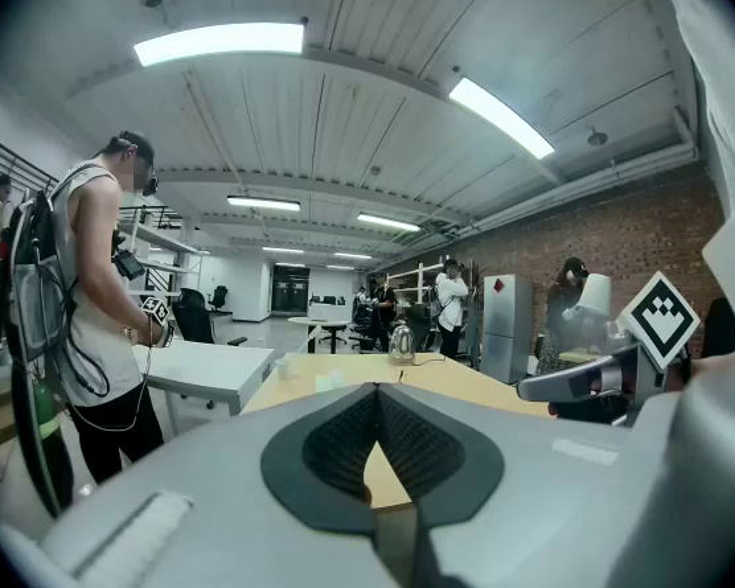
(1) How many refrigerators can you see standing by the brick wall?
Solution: There is one refrigerator by the brick wall.
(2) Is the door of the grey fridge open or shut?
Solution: The fridge door is shut.
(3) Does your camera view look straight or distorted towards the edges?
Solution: Distorted, with a wide fisheye look
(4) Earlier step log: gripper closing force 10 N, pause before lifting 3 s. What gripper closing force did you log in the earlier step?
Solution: The logged gripper closing force was 10 N.
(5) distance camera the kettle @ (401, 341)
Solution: 3.5ft
